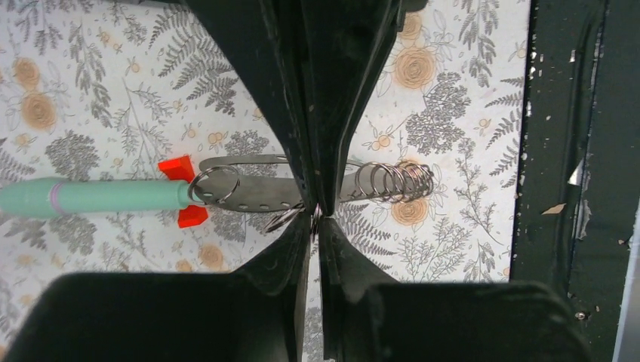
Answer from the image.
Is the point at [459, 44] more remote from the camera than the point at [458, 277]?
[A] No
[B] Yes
A
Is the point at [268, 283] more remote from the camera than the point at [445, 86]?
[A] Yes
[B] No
B
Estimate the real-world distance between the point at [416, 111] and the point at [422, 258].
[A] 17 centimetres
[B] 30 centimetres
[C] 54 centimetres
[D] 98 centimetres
A
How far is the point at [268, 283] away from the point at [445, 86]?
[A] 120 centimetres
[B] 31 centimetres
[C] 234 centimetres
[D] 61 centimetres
B
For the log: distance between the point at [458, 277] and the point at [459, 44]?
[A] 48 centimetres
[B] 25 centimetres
B
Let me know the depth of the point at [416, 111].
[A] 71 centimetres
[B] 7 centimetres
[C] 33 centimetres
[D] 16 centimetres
C
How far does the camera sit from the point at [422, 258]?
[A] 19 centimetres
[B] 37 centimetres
B
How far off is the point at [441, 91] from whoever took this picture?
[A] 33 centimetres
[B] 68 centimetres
A
